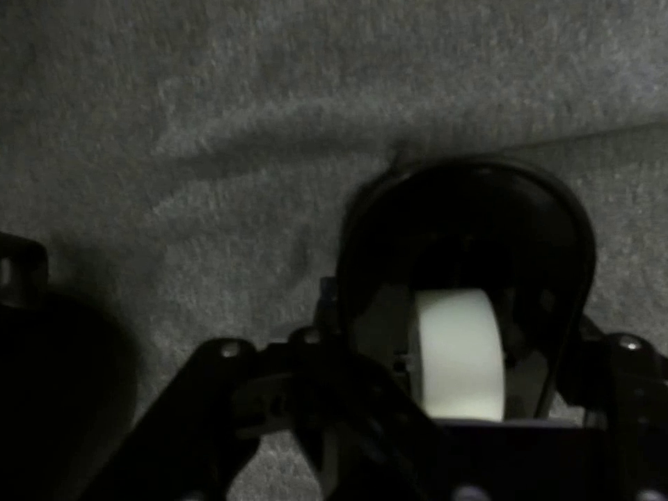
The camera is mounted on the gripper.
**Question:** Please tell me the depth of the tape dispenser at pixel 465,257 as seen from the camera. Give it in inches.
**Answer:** Around 5.2 in.

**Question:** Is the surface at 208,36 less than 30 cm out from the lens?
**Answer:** yes

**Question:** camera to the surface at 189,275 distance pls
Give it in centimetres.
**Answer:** Approximately 19.6 cm.

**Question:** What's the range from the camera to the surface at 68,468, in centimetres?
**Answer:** About 15.3 cm from the camera.

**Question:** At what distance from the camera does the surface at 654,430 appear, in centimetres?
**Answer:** It's about 8.4 cm away.

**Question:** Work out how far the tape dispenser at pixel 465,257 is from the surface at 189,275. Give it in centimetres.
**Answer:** About 11.0 cm.

